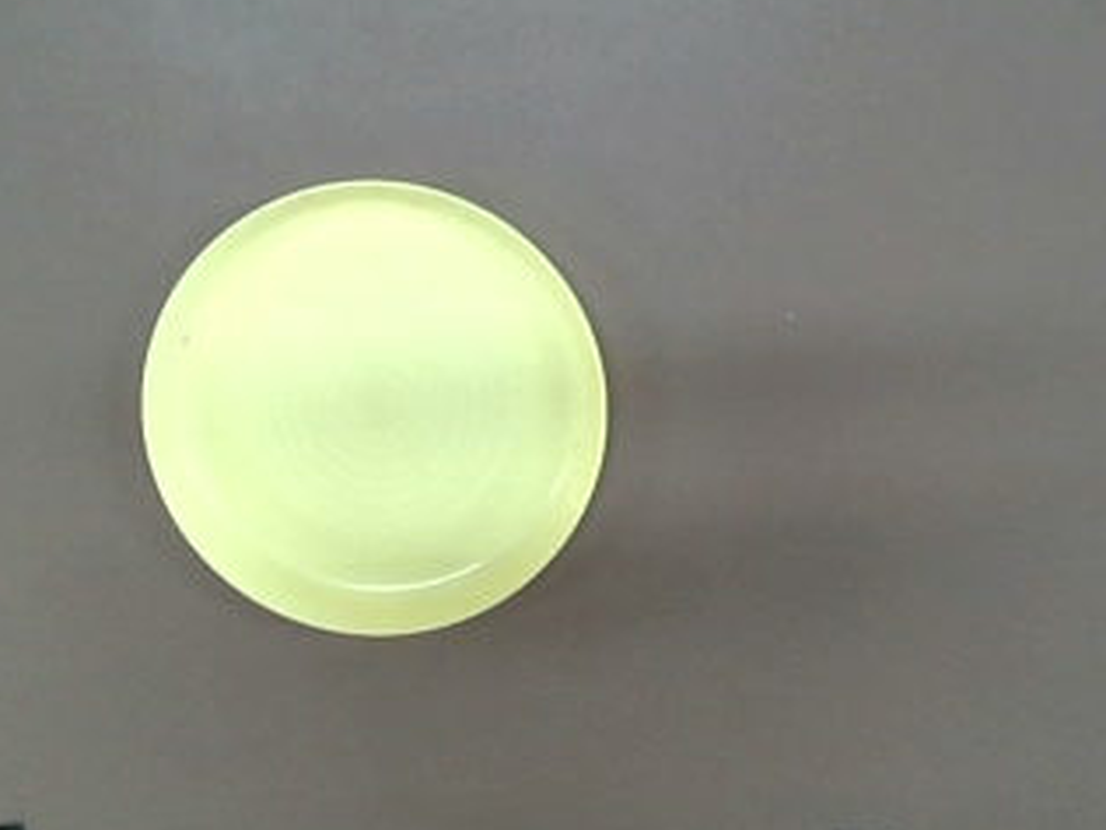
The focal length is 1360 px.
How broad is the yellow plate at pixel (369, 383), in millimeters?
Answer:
about 186 millimeters
